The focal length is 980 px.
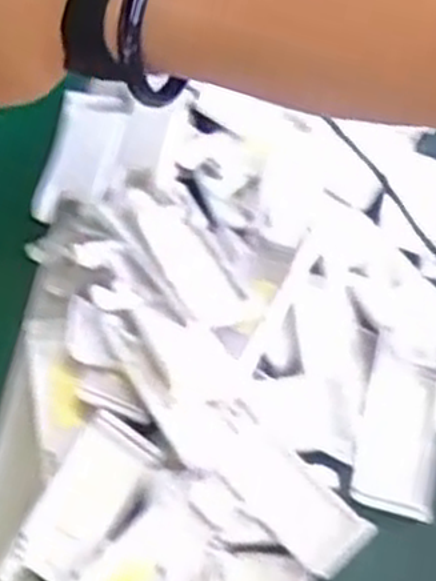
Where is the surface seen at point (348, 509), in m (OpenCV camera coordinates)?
(0.066, 0.112, 0.529)

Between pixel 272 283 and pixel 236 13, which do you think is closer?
pixel 236 13

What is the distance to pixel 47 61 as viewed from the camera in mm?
440

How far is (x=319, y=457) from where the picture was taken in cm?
55.3

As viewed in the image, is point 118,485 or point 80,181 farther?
point 80,181

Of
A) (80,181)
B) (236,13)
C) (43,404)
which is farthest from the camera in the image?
(80,181)

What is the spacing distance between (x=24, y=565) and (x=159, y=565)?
6.8 cm

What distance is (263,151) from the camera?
0.643 m

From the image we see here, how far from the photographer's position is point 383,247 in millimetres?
627

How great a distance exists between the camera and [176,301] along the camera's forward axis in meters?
0.558

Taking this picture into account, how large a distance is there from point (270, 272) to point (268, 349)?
4.5 centimetres

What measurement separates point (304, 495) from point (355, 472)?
4.0 centimetres

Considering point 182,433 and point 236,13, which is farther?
point 182,433

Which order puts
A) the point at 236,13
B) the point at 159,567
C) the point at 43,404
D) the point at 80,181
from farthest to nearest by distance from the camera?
the point at 80,181 > the point at 43,404 > the point at 159,567 > the point at 236,13

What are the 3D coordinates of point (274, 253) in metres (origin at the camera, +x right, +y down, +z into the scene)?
(0.033, -0.022, 0.584)

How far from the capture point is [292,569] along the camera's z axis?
20.57 inches

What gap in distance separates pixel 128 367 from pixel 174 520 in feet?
0.276

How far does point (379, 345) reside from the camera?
57.5 cm

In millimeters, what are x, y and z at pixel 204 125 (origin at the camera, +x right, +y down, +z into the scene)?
(-9, -110, 647)

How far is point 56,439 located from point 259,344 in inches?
5.08

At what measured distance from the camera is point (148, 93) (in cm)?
45.1

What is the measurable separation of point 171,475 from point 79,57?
222 mm

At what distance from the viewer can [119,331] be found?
0.550m
